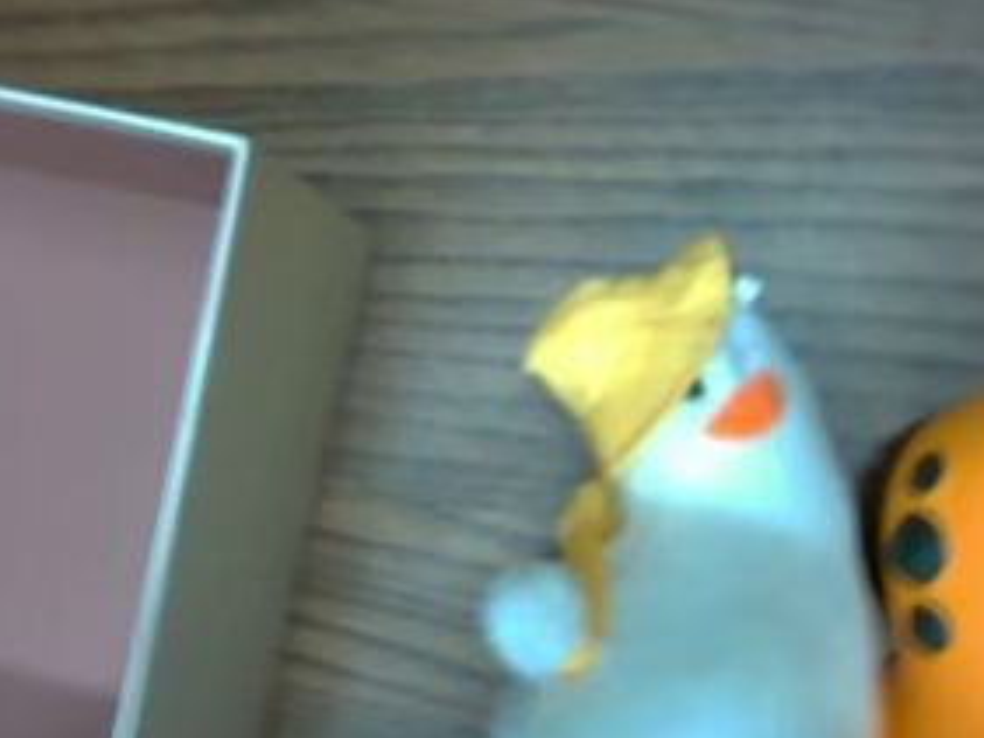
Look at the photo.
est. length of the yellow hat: 4.4cm
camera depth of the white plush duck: 20.4cm
